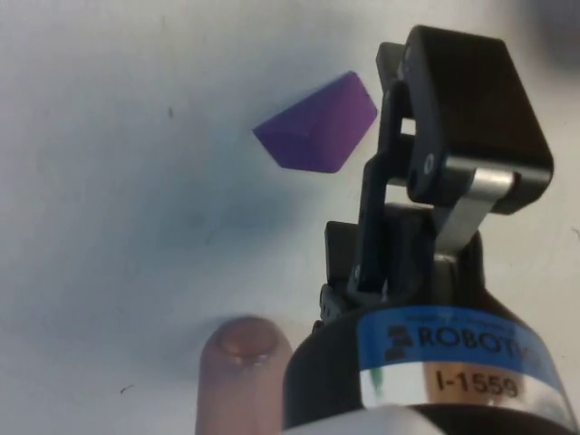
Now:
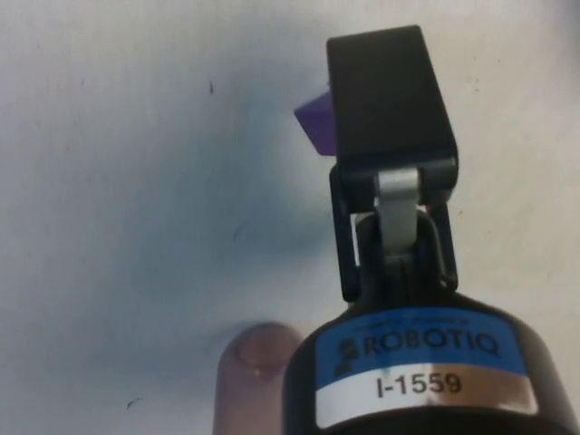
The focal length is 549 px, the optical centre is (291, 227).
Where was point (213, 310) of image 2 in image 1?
[193, 307]
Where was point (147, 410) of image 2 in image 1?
[139, 396]
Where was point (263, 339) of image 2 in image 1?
[242, 331]
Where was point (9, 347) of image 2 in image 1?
[4, 346]
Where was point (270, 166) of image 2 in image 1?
[236, 177]
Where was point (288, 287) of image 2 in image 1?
[263, 284]
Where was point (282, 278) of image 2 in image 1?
[256, 277]
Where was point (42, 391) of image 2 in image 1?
[38, 383]
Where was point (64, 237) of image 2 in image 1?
[45, 248]
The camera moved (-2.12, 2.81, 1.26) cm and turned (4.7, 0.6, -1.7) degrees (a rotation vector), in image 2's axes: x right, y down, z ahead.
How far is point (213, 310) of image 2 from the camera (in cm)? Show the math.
In image 1: (193, 307)
Lens distortion: small
Corrected for the turn = (193, 307) rotated by (-4.7, -0.6, 1.7) degrees = (182, 351)
Disparity in y = 351 - 310 = 41 px
Pixels from centre = 351 - 227 = 124 px
Depth = (focal length · move down - pixels from centre · move ahead) / disparity = (549 · 2.81 - 124 · 1.26) / 41 = (1542.69 - 156.24) / 41 = 1386.45 / 41 = 33.8 cm
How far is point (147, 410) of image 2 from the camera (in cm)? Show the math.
In image 1: (139, 396)
Lens distortion: small
Corrected for the turn = (139, 396) rotated by (-4.7, -0.6, 1.7) degrees = (122, 442)
Disparity in y = 442 - 410 = 32 px
Pixels from centre = 442 - 227 = 215 px
Depth = (focal length · move down - pixels from centre · move ahead) / disparity = (549 · 2.81 - 215 · 1.26) / 32 = (1542.69 - 270.9) / 32 = 1271.79 / 32 = 39.7 cm
